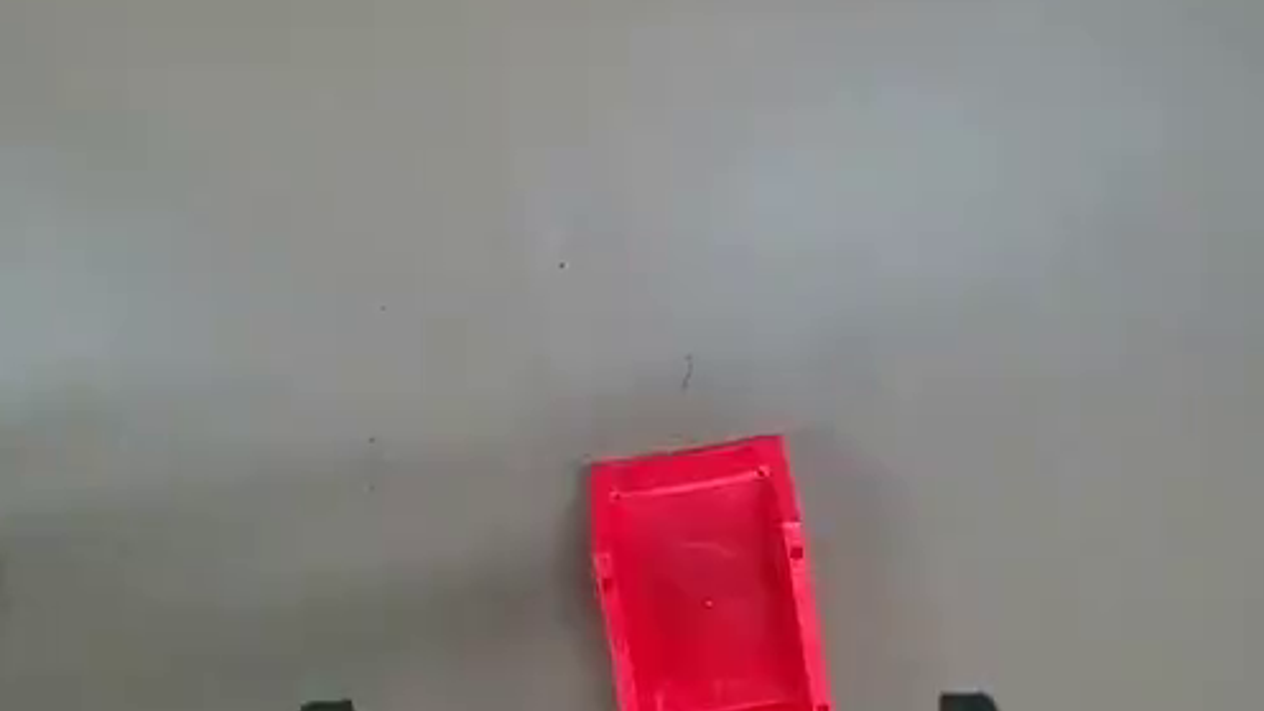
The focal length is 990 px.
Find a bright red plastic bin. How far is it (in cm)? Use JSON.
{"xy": [709, 617], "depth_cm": 59.0}
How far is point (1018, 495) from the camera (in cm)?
59.5
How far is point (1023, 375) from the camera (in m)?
0.590
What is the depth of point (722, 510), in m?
0.584
